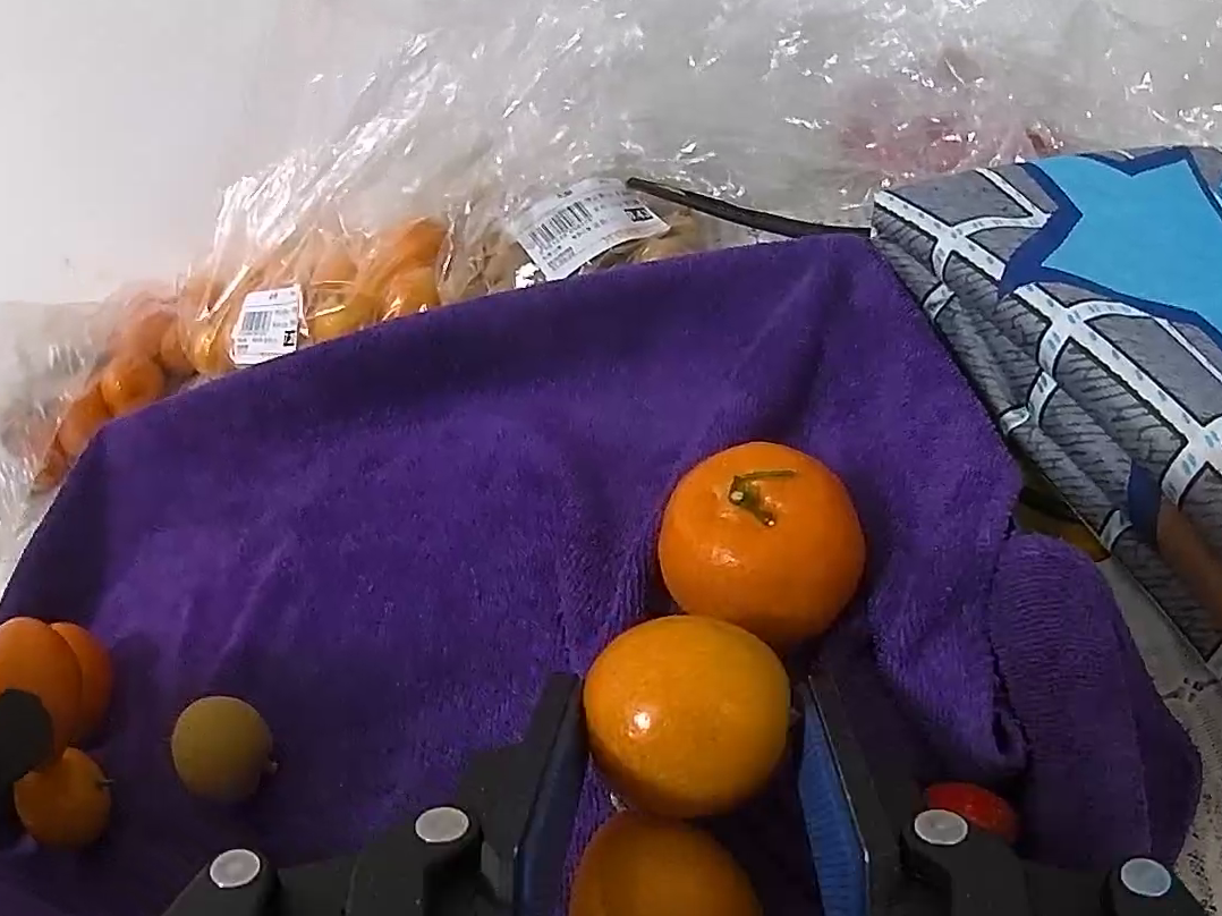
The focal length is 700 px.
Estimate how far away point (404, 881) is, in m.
0.07
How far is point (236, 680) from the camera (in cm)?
16.5
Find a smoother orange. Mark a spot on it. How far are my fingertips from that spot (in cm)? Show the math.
Where the fingertips would meet: at (696, 708), depth ≈ 12.9 cm
Smoother orange: at (686, 713), depth ≈ 10.1 cm
Ahead = object depth − fingertip depth = 10.1 − 12.9 = -2.8 cm
Right of the fingertips ≈ -0.2 cm
Down from the fingertips ≈ -0.7 cm
Straight-line distance = √(ahead² + right² + down²) = √((-2.8)² + (-0.2)² + (-0.7)²) = 2.9 cm
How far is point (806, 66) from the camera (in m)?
0.27
